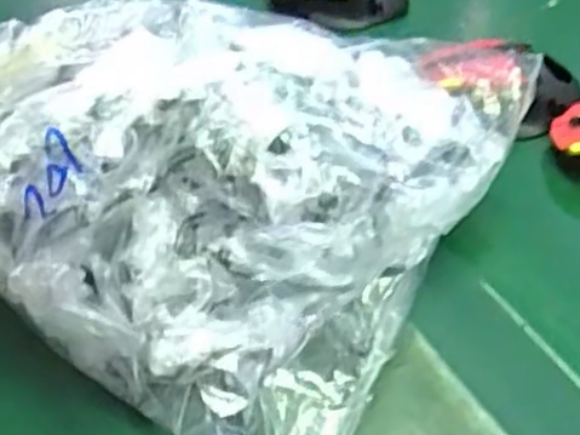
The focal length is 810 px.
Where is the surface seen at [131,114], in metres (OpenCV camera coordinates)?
(-0.085, -0.055, 0.436)

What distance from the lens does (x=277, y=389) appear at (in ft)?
1.402

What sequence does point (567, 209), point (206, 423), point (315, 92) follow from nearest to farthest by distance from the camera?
point (206, 423) < point (315, 92) < point (567, 209)

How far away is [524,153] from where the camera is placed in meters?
0.536

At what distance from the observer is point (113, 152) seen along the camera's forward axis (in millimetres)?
423

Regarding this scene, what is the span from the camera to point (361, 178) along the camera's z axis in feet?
1.465

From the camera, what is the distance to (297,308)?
436 mm

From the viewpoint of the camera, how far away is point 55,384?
0.442 metres

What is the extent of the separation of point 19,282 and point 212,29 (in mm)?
181

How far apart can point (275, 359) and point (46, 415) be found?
128mm

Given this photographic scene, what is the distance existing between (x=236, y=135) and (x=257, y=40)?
0.067 meters

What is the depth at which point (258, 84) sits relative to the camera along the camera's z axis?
448 mm

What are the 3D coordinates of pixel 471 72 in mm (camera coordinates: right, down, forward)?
(109, -87, 489)

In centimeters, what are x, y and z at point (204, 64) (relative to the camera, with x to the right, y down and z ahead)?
(-4.8, -8.5, 45.2)

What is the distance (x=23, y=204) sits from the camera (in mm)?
434

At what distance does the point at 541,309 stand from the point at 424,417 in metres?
0.102

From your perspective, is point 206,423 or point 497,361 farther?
point 497,361

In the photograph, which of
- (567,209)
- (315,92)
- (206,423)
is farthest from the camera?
(567,209)

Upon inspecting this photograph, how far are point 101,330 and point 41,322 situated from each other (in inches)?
1.50

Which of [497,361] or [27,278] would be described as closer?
[27,278]

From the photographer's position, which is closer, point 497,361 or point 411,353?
point 411,353

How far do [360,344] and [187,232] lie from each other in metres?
0.115

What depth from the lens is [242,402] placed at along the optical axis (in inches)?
16.39
